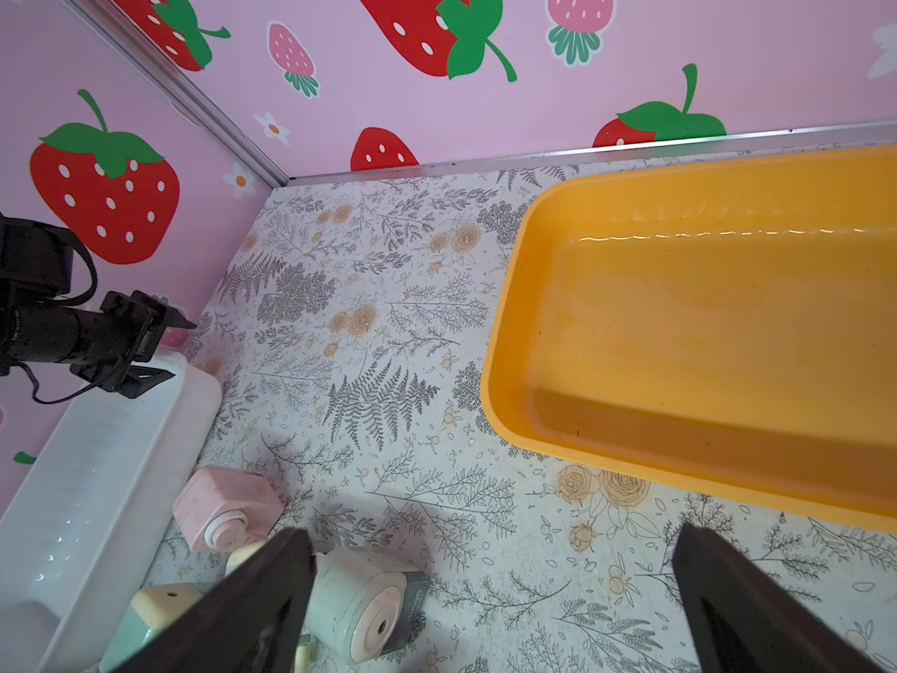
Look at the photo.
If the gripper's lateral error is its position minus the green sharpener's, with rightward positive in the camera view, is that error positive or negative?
positive
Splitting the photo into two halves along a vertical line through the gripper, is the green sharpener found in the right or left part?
left
